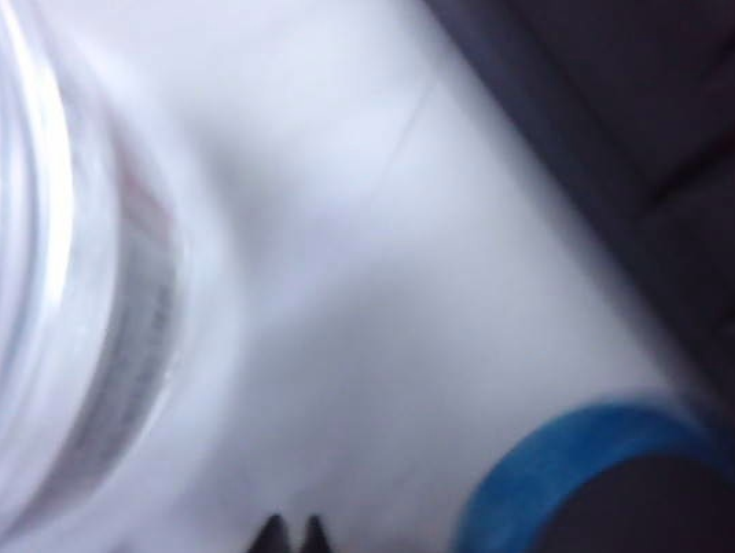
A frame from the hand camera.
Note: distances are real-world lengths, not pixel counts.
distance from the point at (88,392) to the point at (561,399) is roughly 92 millimetres
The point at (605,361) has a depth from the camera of 128 millimetres.
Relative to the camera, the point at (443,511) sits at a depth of 121 millimetres.
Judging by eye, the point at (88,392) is 119 millimetres from the camera.
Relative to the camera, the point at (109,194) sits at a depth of 125 millimetres.
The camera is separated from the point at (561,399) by 126 millimetres.
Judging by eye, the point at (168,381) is 121 millimetres from the camera.
